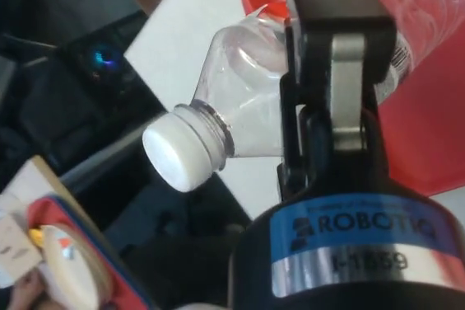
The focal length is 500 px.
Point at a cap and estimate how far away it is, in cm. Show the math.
Location: (179, 149)
Endpoints: (156, 120), (206, 179)
Size in pixels = √((206 - 156)² + (179 - 120)²) = 77 px
Real size ≈ 4.3 cm
Depth = focal length × real size / size in pixels = 500 × 4.3 / 77 = 27.9 cm
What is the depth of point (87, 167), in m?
1.361
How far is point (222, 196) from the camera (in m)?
1.970
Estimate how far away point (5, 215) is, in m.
1.250
